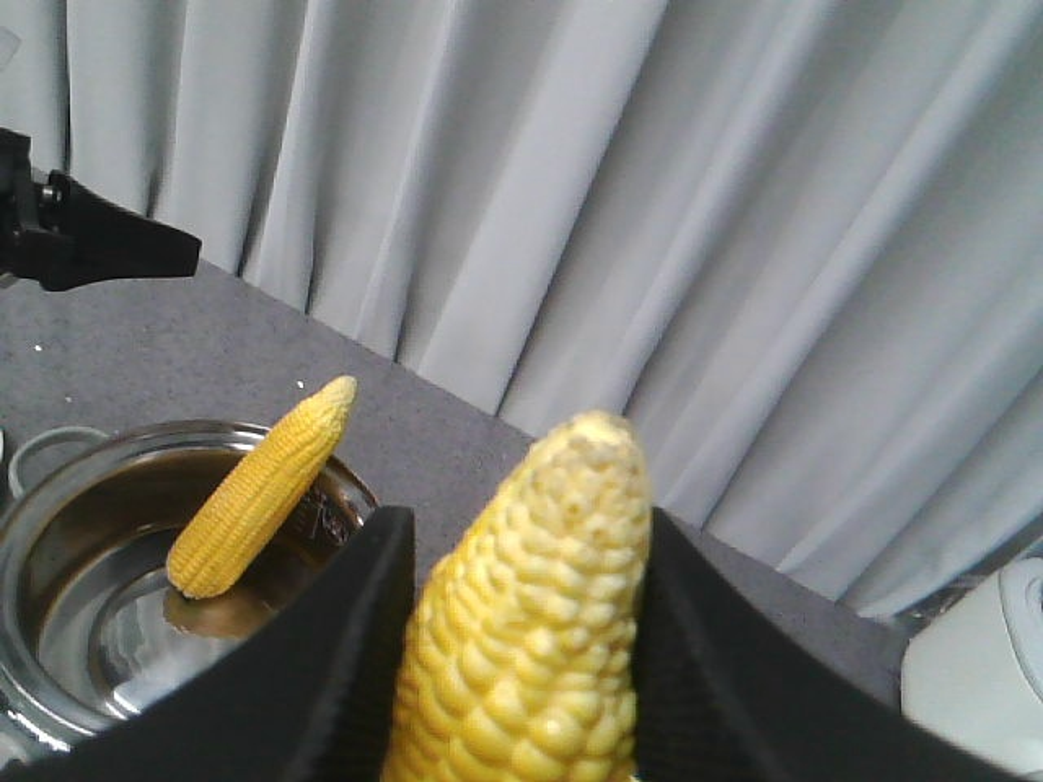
Q1. Is the corn cob at pixel (240,517)'s width under 10 centimeters? True or false?
A1. True.

Q2. What's the depth to the corn cob at pixel (240,517)?
A2. 54.9 centimeters.

Q3. Let me know the length of the corn cob at pixel (240,517).
A3. 18.6 centimeters.

